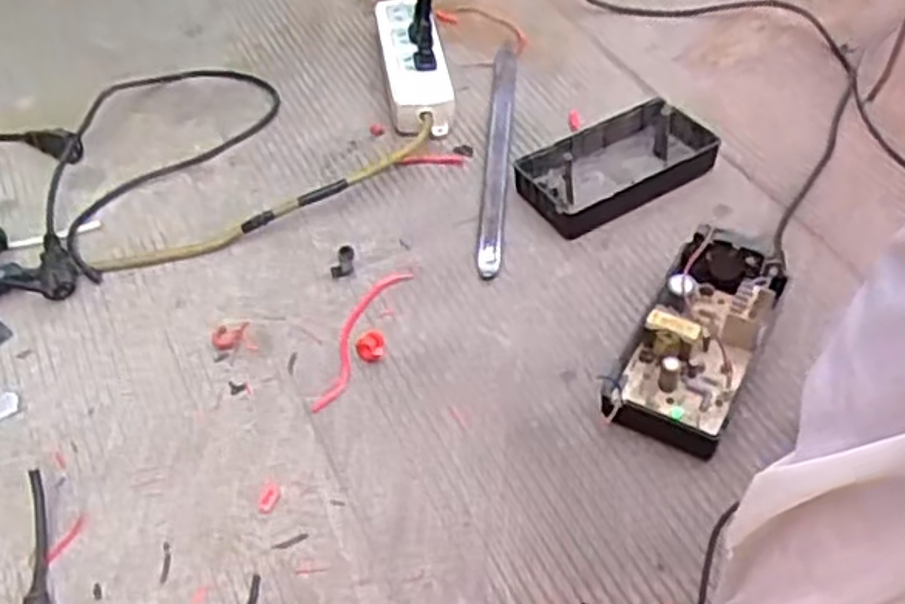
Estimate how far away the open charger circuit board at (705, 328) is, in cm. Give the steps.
Opposite edges: (744, 237), (652, 439)
Real size ≈ 14.6 cm
Size in the image = √((744 − 652)² + (439 − 237)²) = 222 px
Focal length ≈ 880 px
Distance = focal length × real size ÷ size in the image = 880 × 14.6 ÷ 222 = 57.9 cm
